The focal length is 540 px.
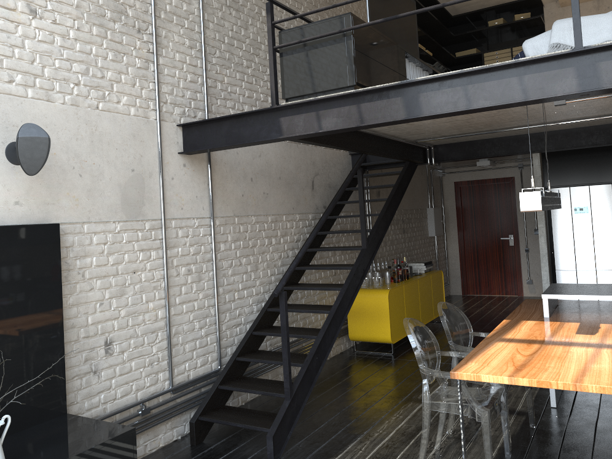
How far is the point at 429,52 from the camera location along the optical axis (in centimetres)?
884

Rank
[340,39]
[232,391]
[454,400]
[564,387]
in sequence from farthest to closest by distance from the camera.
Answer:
[232,391], [340,39], [454,400], [564,387]

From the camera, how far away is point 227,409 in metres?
4.37

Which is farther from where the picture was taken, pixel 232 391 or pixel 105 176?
pixel 232 391

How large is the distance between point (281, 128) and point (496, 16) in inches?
310

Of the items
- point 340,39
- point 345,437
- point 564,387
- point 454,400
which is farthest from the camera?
point 345,437

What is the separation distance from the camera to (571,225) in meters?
6.97

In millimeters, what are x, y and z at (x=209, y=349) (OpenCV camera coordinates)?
(-824, 1021, 4703)

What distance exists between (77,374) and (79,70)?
203 centimetres

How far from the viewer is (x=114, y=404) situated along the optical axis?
12.6 ft

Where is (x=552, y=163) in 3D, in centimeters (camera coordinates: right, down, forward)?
(321, -86, 706)

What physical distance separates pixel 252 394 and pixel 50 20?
11.7 ft

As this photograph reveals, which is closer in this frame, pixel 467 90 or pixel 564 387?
pixel 564 387

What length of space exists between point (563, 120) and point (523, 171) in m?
4.97

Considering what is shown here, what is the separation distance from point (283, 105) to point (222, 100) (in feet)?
4.15

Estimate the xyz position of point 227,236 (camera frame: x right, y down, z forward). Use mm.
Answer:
(-715, 65, 4975)

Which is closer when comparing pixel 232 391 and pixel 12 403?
pixel 12 403

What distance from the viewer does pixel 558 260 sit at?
708 cm

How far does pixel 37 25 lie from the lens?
3395 mm

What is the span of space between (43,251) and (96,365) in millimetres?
912

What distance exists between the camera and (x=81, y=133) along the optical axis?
144 inches

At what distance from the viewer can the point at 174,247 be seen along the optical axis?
440 cm

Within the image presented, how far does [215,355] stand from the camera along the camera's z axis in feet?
15.7
